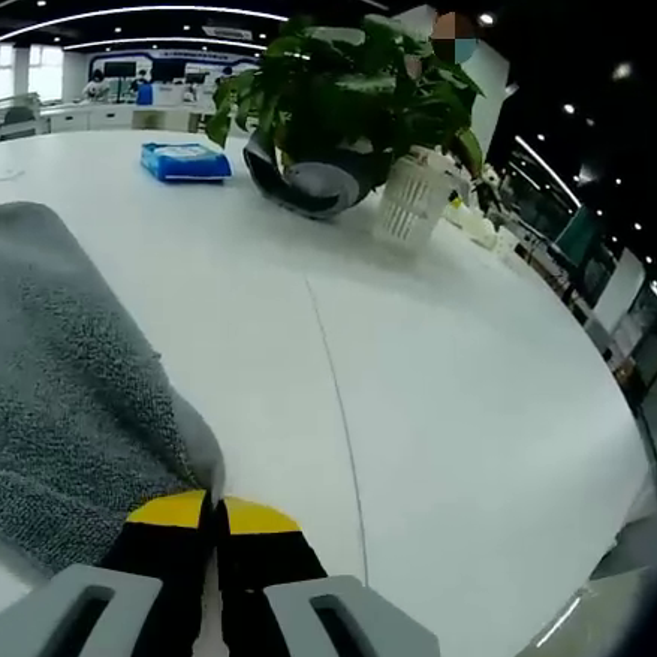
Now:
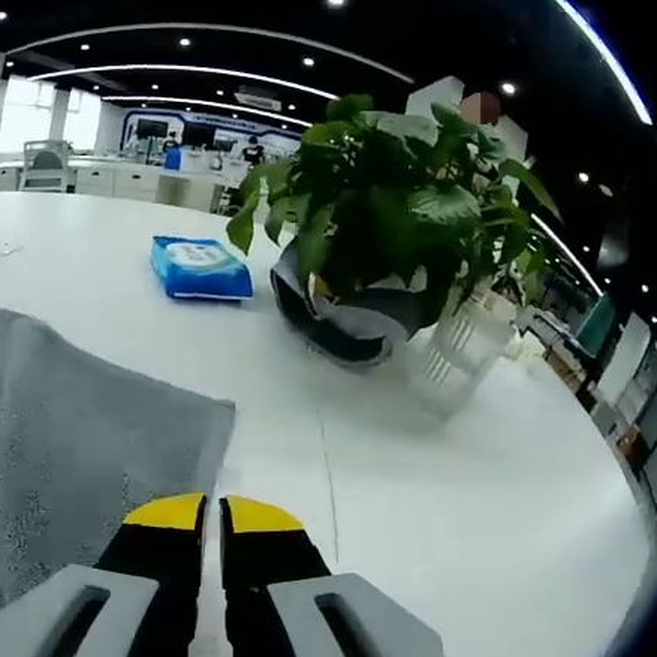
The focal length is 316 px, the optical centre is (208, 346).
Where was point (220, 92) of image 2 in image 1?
[187, 27]
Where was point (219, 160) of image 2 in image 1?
[192, 92]
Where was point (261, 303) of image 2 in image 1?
[239, 180]
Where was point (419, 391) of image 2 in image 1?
[383, 240]
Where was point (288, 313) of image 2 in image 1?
[262, 183]
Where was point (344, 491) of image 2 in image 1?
[318, 284]
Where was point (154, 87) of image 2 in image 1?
[118, 30]
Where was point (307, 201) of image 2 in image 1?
[263, 95]
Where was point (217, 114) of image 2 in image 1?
[186, 48]
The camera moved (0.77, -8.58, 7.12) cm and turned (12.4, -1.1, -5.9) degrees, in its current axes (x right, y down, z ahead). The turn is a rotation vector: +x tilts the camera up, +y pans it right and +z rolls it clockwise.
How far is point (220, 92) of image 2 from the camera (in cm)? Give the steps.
In image 1: (187, 27)
Lens distortion: too large to triangulate
Estimated depth ~ 454.1 cm
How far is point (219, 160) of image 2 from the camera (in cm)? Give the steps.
In image 1: (192, 92)
Lens distortion: too large to triangulate
Estimated depth ~ 272.0 cm
